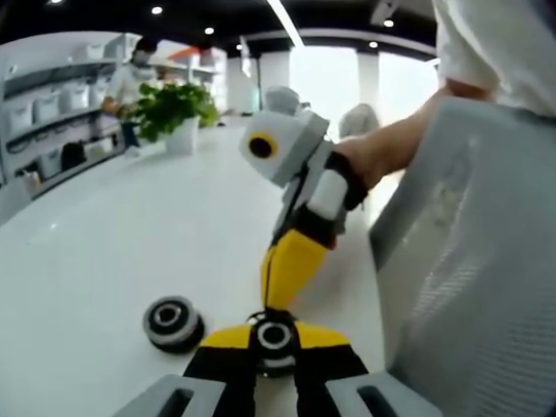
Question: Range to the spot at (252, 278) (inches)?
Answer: 7 in.

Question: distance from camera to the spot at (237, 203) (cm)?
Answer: 33 cm.

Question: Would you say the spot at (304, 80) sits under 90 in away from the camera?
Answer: No.

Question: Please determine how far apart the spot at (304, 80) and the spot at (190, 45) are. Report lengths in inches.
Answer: 105 in.

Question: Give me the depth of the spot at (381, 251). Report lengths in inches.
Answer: 9 in.

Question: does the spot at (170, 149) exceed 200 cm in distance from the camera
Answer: No.

